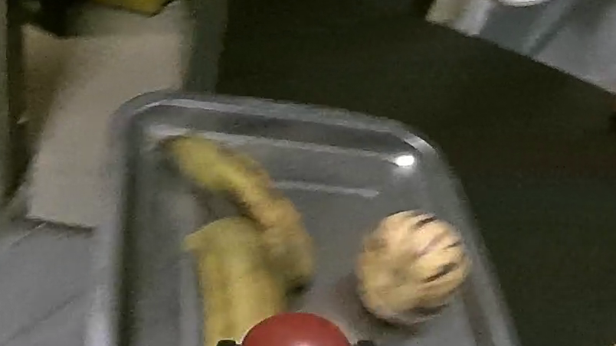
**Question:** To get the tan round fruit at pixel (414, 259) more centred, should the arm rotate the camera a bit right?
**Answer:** Yes

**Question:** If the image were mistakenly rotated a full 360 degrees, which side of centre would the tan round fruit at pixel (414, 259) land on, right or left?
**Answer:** Right

